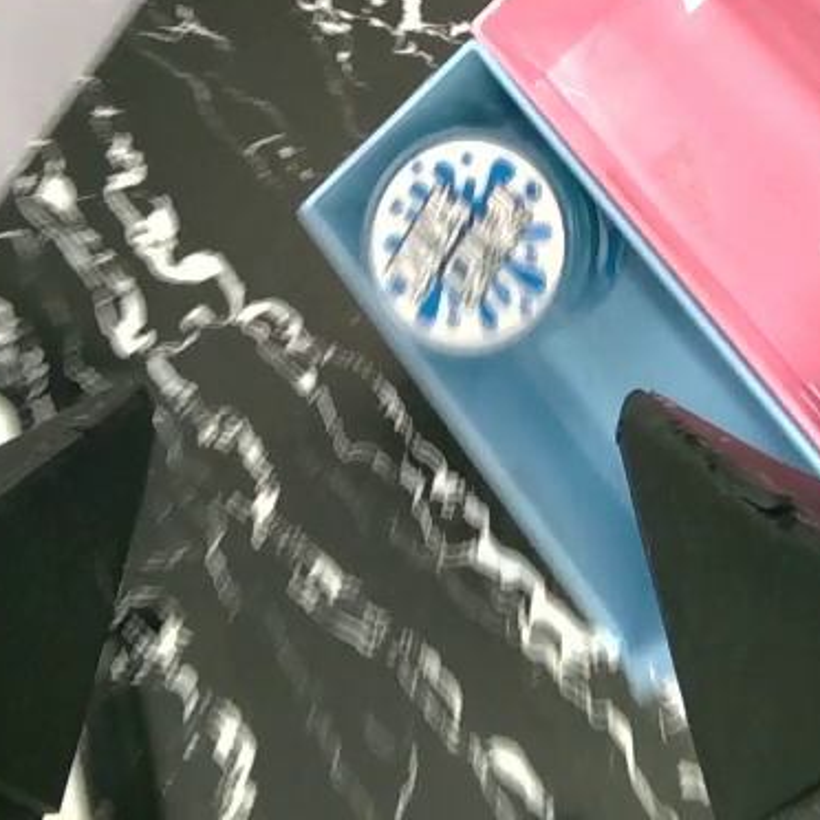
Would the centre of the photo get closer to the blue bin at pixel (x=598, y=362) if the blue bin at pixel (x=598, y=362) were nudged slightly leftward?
yes
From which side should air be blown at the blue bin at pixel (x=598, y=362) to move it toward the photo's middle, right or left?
right
